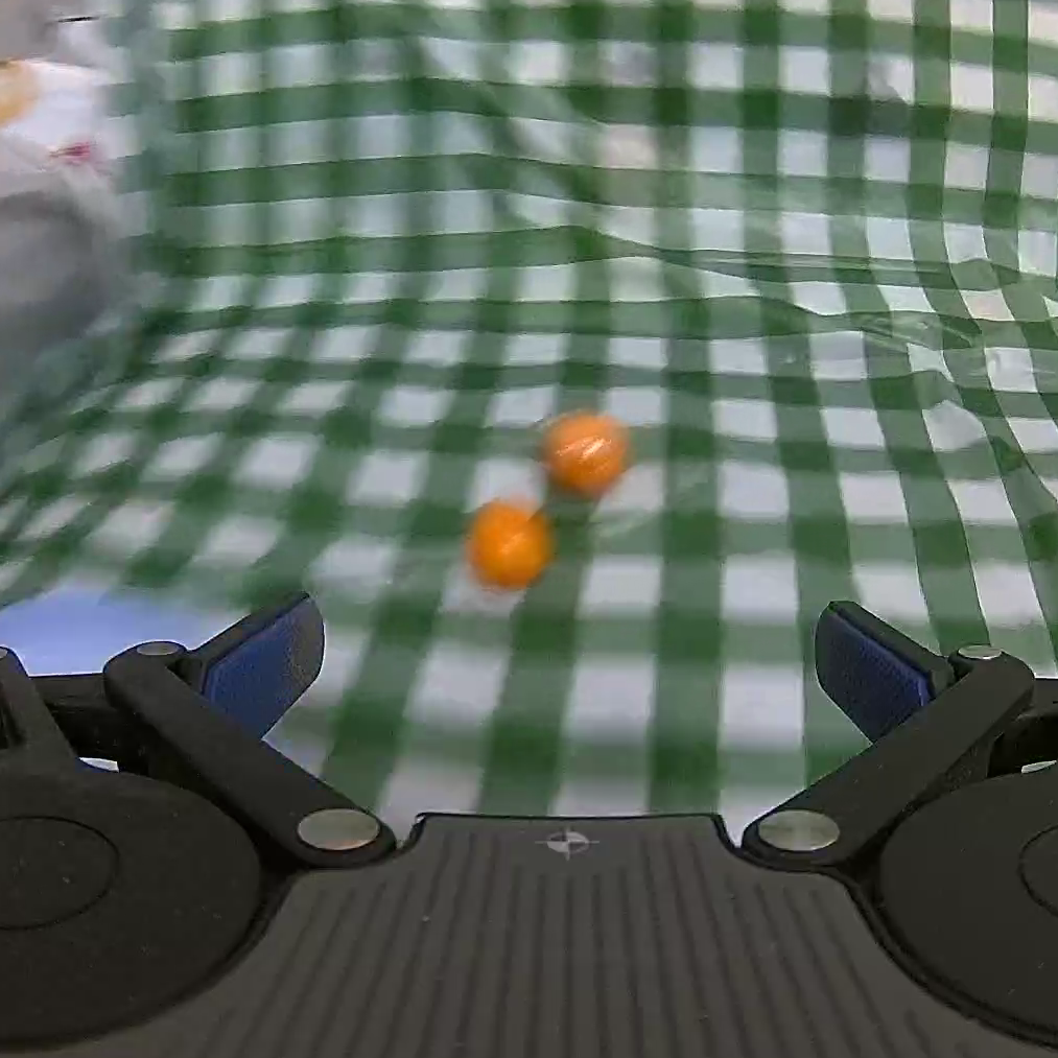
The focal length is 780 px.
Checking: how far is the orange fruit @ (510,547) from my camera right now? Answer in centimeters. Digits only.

32.7

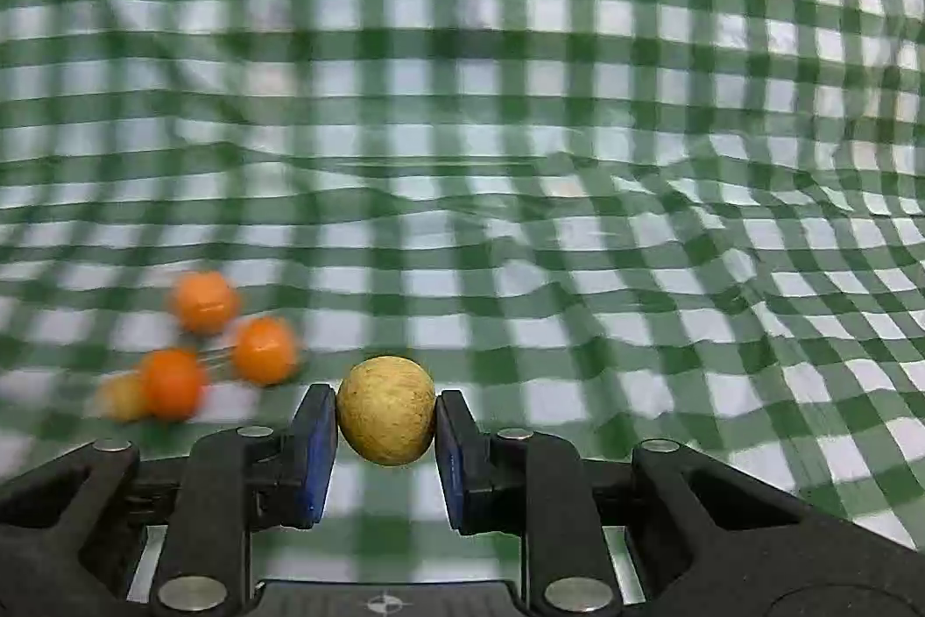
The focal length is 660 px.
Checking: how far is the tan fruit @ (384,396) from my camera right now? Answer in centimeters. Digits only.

12.7

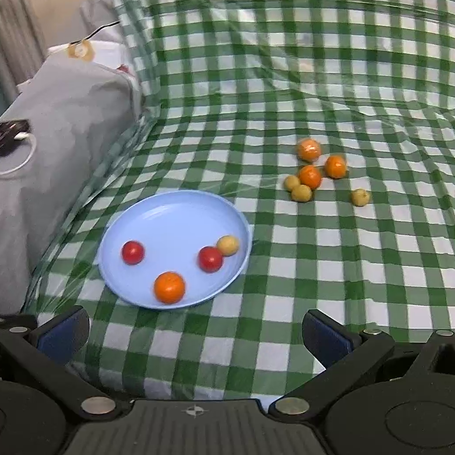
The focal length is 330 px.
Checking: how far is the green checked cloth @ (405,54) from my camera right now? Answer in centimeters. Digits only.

52.8

